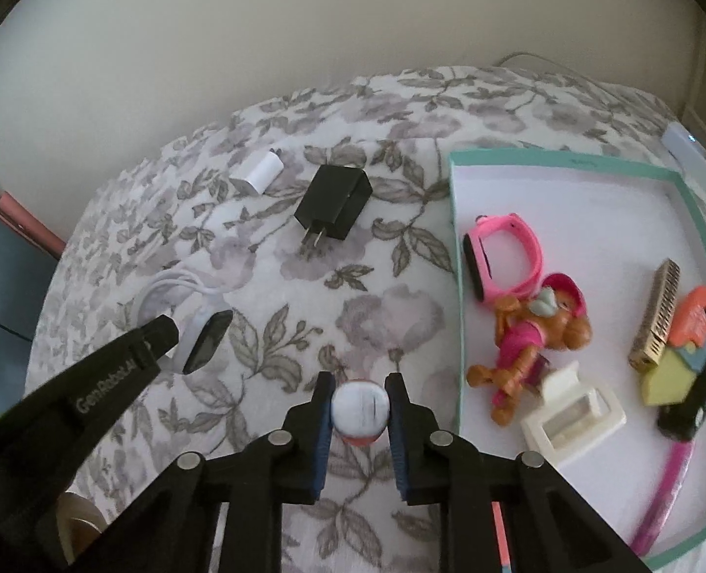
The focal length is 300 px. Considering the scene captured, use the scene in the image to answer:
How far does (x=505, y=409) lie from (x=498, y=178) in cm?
16.5

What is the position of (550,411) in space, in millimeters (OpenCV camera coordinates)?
(95, 59, 114)

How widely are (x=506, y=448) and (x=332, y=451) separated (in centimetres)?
10.1

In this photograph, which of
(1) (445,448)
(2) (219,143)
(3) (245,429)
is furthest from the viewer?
(2) (219,143)

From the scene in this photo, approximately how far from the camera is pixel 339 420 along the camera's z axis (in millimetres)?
94

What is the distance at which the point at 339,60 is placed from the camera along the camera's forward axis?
0.349 m

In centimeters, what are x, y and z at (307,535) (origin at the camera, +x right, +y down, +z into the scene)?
(-2.9, 15.4, 13.9)

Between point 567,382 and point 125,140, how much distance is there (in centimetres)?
82.6

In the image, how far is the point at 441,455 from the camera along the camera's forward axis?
0.218ft

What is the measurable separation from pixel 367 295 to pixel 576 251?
149mm

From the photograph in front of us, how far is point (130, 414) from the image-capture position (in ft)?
0.716

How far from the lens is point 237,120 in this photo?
392 millimetres

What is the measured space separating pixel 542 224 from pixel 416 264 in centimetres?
9.6

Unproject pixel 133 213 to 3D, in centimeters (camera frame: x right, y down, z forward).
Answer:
(-36.1, -12.5, 39.1)

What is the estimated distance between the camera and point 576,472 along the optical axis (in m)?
0.109

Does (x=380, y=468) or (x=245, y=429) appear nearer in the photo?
(x=380, y=468)

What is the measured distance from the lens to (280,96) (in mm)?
384

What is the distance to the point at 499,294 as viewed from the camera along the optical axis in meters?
0.153

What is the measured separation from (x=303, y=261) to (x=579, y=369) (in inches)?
8.08

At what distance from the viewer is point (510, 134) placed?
22.6cm

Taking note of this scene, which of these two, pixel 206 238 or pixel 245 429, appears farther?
pixel 206 238

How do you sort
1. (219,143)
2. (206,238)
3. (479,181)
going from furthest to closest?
1. (219,143)
2. (206,238)
3. (479,181)
